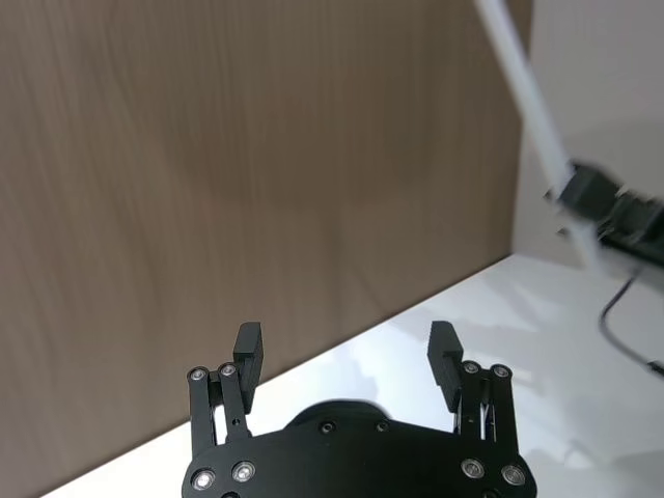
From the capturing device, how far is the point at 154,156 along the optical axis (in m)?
0.329

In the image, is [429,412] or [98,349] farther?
[429,412]

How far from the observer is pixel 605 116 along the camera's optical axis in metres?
0.632

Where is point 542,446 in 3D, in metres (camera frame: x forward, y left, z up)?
(0.377, -0.195, -0.179)

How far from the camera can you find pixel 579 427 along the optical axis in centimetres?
39.5

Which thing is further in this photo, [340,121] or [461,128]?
[461,128]

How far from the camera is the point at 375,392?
1.518 feet

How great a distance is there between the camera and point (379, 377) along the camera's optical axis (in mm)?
488

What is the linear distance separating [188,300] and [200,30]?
23.3 cm

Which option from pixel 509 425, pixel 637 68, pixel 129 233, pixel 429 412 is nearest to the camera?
pixel 509 425

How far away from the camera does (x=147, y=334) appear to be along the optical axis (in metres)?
0.368

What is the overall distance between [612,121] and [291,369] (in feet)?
1.994

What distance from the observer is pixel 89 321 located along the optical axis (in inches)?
13.04

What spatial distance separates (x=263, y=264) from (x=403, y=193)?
0.742 ft

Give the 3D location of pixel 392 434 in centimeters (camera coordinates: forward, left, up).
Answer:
(10.4, -1.5, -4.6)

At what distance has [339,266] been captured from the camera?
506 millimetres

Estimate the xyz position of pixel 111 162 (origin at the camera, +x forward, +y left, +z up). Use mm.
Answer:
(309, 168, 70)

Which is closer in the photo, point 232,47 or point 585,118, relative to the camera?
point 232,47

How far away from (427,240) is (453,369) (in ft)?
1.613

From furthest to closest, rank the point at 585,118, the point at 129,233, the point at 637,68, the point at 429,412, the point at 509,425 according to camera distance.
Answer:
the point at 585,118 > the point at 637,68 > the point at 429,412 > the point at 129,233 > the point at 509,425

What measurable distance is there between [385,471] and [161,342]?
1.093ft

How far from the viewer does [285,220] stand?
1.422 ft

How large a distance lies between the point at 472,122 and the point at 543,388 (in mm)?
390
